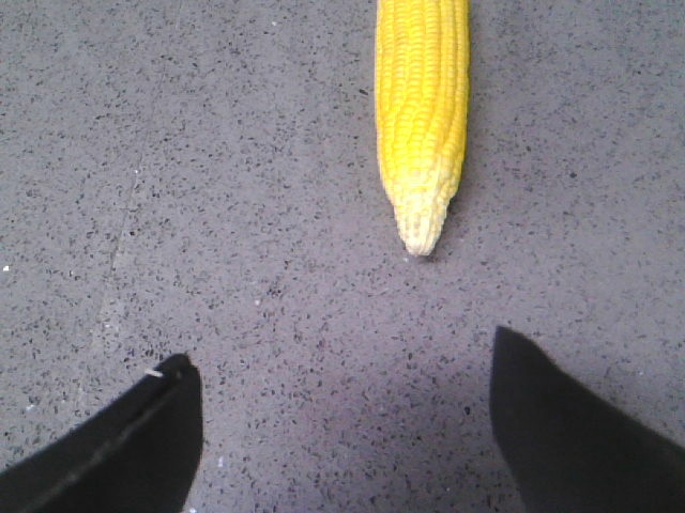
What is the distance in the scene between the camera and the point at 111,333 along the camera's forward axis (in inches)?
9.96

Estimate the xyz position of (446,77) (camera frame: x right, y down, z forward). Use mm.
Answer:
(54, -83, 263)

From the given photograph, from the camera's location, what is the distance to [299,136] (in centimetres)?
30.4

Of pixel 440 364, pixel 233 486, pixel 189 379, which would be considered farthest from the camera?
pixel 440 364

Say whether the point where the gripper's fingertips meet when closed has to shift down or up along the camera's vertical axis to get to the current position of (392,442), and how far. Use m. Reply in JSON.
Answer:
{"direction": "down", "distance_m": 0.053}

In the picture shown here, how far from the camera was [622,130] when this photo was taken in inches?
11.74

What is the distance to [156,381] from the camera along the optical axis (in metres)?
0.098

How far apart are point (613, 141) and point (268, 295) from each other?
20.8 cm

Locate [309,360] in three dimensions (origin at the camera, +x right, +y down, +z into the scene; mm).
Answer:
(-14, 54, 244)

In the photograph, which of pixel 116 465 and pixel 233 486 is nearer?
pixel 116 465

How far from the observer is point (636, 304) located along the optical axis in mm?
252

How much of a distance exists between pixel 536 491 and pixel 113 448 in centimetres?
7.3

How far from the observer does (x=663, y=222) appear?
27.1 centimetres

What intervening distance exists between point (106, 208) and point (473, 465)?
22.2 cm

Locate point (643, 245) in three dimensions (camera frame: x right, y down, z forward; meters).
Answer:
(0.152, 0.001, 0.266)

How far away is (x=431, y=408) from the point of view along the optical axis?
233mm

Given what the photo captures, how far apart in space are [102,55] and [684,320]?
0.359 m

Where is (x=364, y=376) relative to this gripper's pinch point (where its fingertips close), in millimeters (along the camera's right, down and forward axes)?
(9, 28, 124)

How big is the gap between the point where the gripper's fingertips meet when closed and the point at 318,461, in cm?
12.4

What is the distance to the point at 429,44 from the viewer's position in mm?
270

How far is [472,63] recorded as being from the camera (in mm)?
326

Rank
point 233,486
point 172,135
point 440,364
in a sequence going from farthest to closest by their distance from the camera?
point 172,135 → point 440,364 → point 233,486

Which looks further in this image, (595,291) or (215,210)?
(215,210)

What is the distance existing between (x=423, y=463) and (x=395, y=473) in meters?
0.013

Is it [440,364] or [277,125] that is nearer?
[440,364]

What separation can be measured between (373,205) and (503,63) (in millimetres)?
129

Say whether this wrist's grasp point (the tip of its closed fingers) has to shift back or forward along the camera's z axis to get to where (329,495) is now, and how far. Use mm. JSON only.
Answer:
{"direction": "forward", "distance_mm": 102}
